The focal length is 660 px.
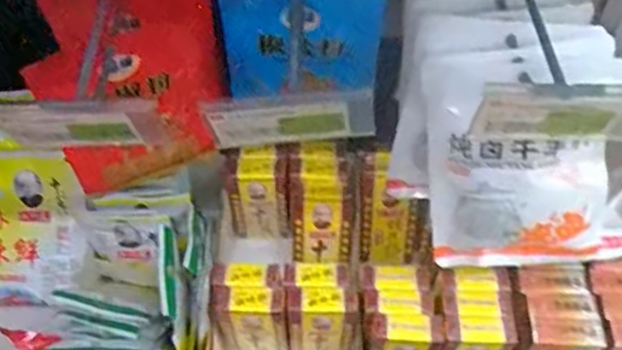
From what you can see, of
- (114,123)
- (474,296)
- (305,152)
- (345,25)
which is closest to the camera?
(114,123)

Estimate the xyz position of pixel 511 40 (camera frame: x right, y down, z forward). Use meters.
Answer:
(0.134, -0.090, 0.449)

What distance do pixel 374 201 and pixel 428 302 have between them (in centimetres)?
13.3

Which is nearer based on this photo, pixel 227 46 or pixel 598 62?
pixel 598 62

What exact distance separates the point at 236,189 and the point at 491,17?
309 mm

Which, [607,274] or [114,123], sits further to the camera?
[607,274]

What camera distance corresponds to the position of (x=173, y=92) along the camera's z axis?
0.513 meters

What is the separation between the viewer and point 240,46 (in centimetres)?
51.9

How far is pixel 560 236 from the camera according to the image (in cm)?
49.1

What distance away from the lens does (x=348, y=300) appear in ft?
1.871

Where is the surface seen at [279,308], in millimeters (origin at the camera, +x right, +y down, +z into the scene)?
(-28, 117, 581)

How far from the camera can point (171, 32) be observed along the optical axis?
0.486 m

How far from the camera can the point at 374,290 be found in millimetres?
580

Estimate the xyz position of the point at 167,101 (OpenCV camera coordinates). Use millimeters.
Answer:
(-111, -57, 513)

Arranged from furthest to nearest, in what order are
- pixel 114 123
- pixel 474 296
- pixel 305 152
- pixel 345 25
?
pixel 305 152
pixel 474 296
pixel 345 25
pixel 114 123

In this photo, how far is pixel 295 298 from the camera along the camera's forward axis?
58.1cm

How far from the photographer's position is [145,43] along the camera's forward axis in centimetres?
47.7

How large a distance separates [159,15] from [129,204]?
0.660ft

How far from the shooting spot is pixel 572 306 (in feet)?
1.876

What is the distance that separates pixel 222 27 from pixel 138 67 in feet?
0.232

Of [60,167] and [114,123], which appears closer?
[114,123]

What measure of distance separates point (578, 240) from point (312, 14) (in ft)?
0.848

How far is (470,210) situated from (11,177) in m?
0.431
